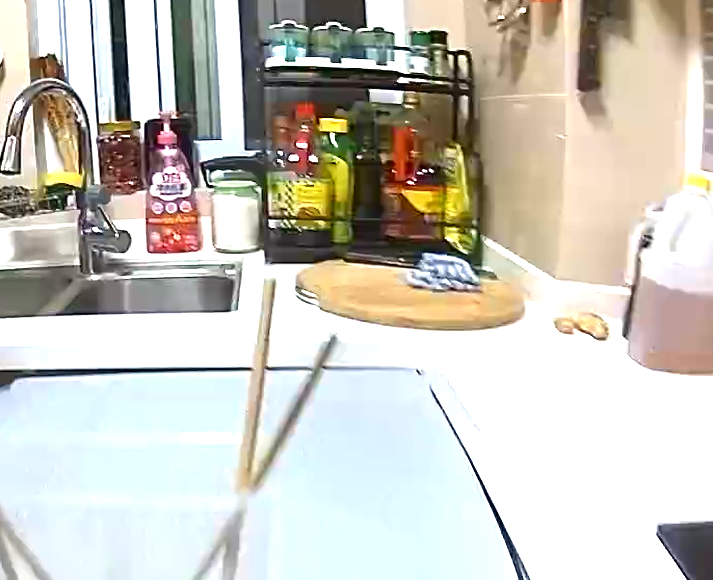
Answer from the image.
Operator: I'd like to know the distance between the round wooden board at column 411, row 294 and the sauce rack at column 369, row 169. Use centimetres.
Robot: 36.5
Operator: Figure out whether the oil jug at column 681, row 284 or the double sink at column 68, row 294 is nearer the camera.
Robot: oil jug
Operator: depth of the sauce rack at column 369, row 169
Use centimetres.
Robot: 120.1
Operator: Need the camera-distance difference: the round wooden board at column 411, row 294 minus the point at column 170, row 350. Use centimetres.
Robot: 18.2
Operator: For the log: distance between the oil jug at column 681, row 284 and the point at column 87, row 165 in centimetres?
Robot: 97.4
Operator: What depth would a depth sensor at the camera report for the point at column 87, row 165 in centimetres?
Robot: 108.1
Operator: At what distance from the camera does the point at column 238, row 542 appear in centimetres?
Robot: 27.5
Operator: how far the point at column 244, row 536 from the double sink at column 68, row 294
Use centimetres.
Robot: 86.1
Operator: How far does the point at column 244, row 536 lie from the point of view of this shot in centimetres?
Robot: 27.6
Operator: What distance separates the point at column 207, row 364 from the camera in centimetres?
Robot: 75.1
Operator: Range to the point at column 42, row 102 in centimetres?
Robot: 116.0
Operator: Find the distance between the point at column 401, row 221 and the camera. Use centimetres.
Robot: 117.1
